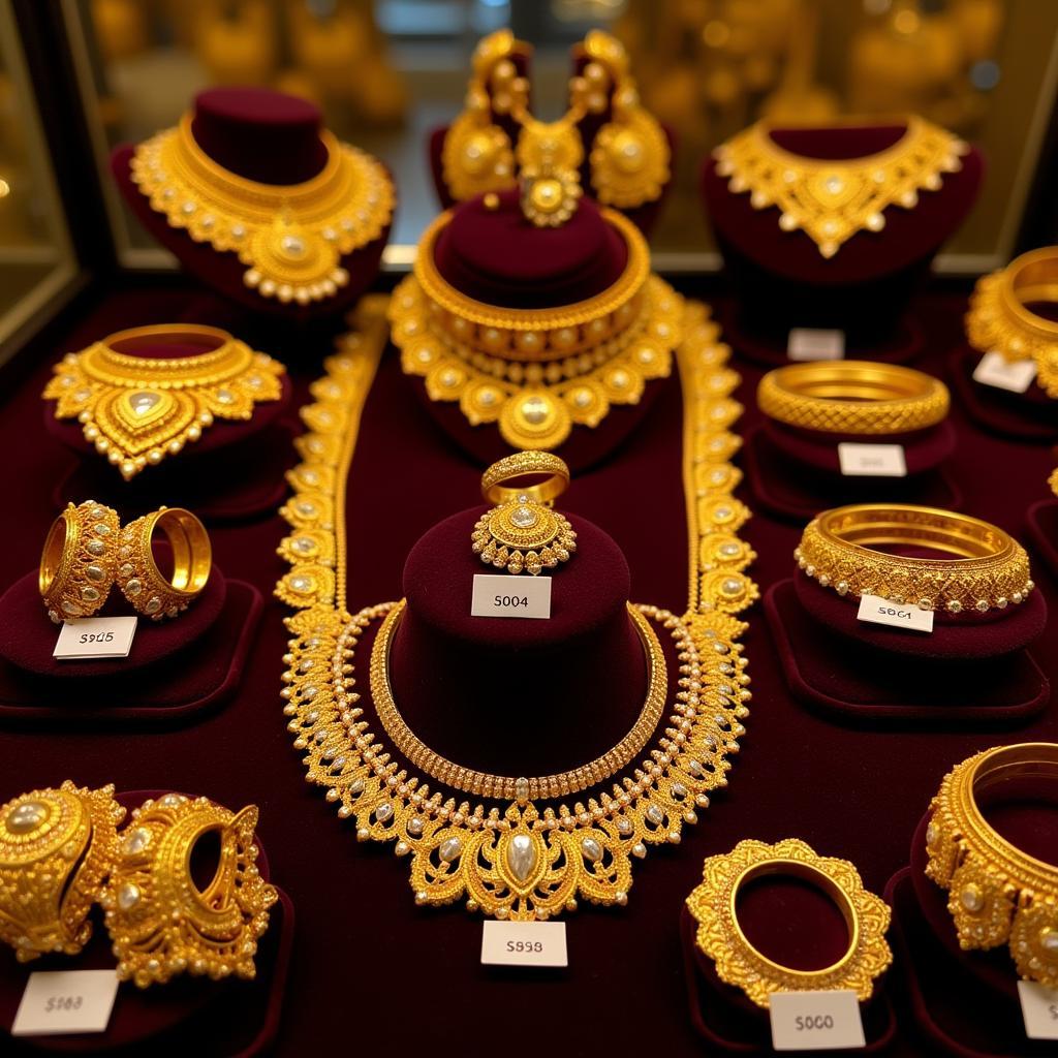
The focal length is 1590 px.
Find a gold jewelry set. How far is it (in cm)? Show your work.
Location: (269, 213)
Edges: (131, 175), (377, 238)
Size in pixels = √((377 − 131)² + (238 − 175)²) = 254 px
Actual size ≈ 12.1 cm
Distance from the camera = focal length × actual size / size in pixels = 1590 × 12.1 / 254 = 75.7 cm
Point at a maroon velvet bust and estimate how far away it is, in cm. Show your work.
Location: (258, 158)
Edges: (204, 92), (315, 316)
Size in pixels = √((315 − 204)² + (316 − 92)²) = 250 px
Actual size ≈ 11.9 cm
Distance from the camera = focal length × actual size / size in pixels = 1590 × 11.9 / 250 = 75.7 cm
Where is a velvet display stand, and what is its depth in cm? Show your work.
Location: (906, 661)
Edges: (775, 641), (1048, 682)
Size in pixels = √((1048 − 775)² + (682 − 641)²) = 276 px
Actual size ≈ 10.4 cm
Distance from the camera = focal length × actual size / size in pixels = 1590 × 10.4 / 276 = 59.9 cm
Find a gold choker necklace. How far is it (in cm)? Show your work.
Location: (537, 347)
Edges: (400, 349), (679, 341)
Size in pixels = √((679 − 400)² + (349 − 341)²) = 279 px
Actual size ≈ 12.7 cm
Distance from the camera = focal length × actual size / size in pixels = 1590 × 12.7 / 279 = 72.4 cm
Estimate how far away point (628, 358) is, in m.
0.737
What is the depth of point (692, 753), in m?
0.585
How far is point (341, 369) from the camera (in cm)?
79.2
